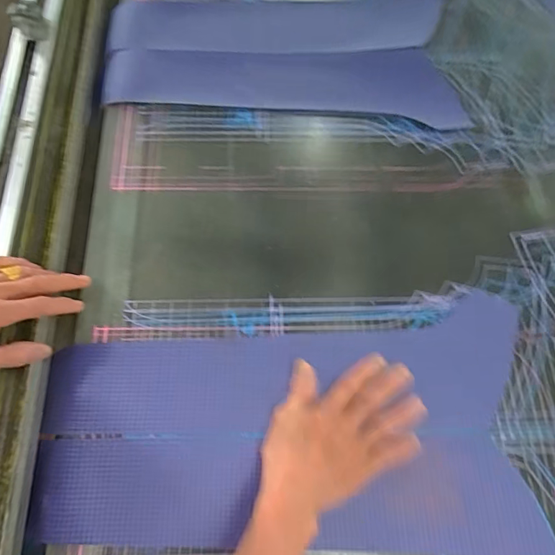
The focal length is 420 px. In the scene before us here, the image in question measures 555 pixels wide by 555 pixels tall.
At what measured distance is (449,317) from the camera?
0.449 meters

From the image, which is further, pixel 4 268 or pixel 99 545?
pixel 4 268

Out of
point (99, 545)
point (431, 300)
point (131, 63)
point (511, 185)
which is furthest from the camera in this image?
point (131, 63)

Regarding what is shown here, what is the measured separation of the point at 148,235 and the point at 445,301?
0.336m

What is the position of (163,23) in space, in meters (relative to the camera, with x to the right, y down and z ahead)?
(-0.153, -0.339, 0.550)

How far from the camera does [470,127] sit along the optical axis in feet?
1.700

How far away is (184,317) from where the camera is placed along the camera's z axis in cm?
43.9

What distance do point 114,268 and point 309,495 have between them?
0.992 ft

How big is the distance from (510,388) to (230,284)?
31.1 centimetres

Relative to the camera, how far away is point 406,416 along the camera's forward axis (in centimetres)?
40.8

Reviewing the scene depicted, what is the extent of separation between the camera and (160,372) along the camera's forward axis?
16.52 inches

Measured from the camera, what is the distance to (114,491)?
380mm

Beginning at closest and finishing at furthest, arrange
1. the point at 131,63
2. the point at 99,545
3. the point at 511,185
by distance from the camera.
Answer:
the point at 99,545 < the point at 511,185 < the point at 131,63

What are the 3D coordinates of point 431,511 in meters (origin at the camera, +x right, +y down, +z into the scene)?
(0.141, 0.214, 0.387)

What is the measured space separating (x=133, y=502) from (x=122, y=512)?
0.47 inches

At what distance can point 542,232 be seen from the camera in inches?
19.12

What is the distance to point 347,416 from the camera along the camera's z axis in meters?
0.393

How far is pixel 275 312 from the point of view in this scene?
1.462 ft

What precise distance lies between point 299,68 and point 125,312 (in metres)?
0.384

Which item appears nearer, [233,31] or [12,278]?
[12,278]

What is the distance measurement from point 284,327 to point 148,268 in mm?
164

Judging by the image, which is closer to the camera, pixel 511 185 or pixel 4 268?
pixel 4 268

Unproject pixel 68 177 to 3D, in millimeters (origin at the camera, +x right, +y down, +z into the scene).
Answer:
(-254, -121, 494)
